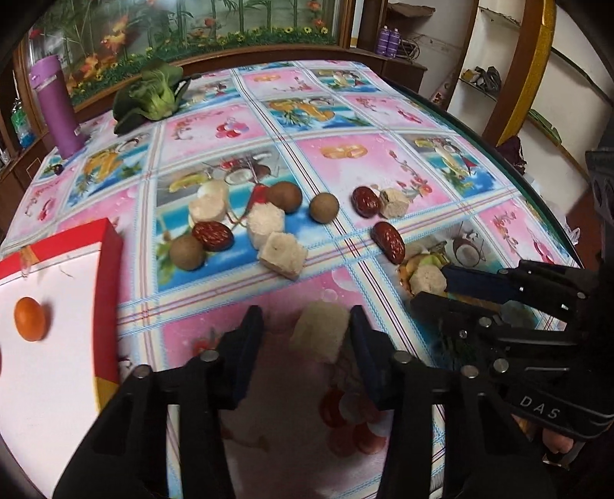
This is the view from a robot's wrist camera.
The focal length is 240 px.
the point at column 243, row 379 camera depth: 8 centimeters
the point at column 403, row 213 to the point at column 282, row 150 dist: 13 centimeters
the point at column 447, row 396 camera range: 6 centimeters
